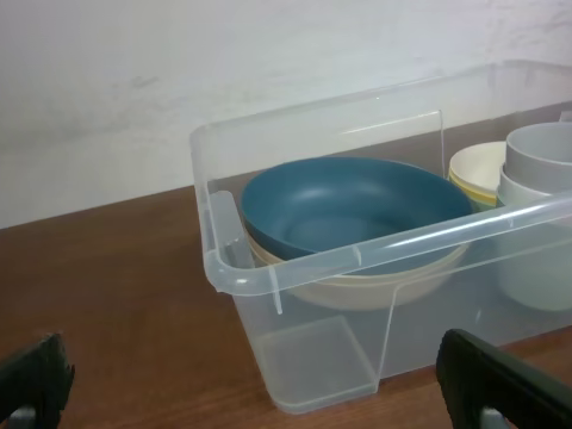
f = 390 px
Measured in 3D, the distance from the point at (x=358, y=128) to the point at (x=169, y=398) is 33 cm.
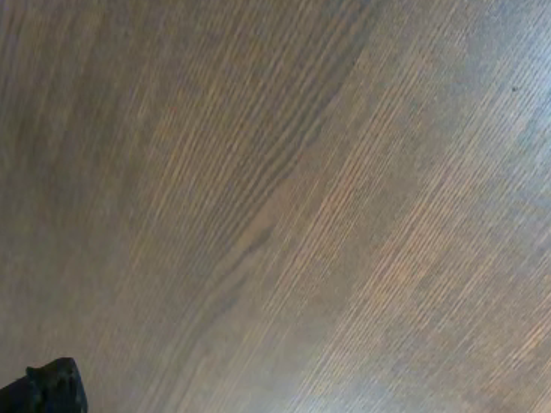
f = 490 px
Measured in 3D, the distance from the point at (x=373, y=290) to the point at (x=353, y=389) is 8 cm.
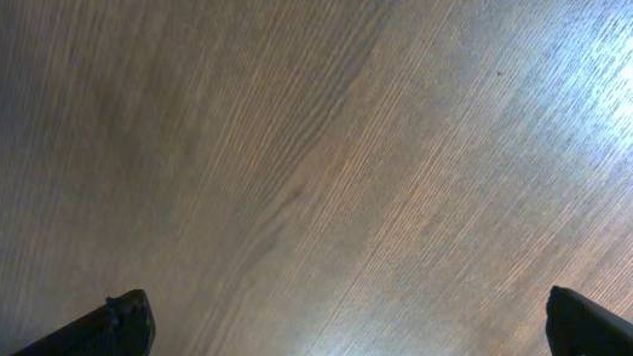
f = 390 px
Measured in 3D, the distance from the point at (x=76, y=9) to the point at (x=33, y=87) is 7 cm.
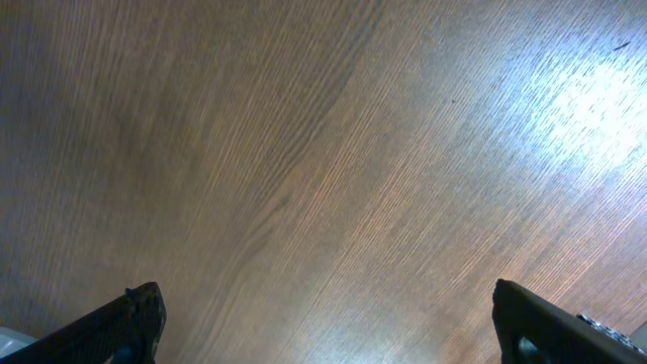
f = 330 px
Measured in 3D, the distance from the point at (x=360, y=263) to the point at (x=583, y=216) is 21 cm.
